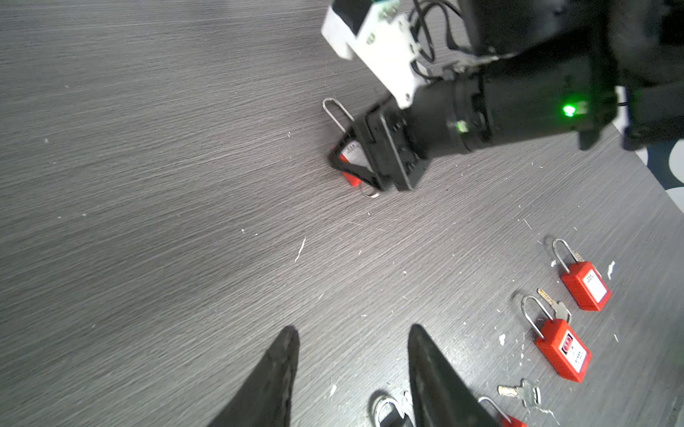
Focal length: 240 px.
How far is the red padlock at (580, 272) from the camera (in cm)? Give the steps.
Real size ~ 4.2 cm
Opposite edges: (564, 283), (592, 265)
Apparent size = sqrt((592 - 564)**2 + (283 - 265)**2) = 33 px
Distance from the camera = focal length * real size / apparent size = 240 * 4.2 / 33 = 30.5 cm
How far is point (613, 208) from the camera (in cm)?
40.5
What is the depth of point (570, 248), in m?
0.338
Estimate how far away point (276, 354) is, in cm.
7.5
